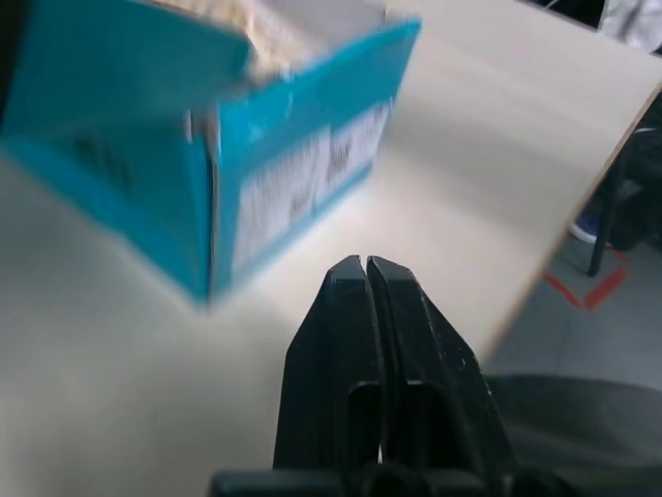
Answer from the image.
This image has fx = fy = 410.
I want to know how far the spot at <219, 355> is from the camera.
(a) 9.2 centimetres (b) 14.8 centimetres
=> b
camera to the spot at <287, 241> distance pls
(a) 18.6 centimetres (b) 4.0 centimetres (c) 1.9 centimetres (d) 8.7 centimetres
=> a
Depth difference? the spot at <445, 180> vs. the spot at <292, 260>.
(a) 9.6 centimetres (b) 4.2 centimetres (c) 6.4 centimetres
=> c
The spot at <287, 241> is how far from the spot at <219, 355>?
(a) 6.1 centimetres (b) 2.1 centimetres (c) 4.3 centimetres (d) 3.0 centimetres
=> a
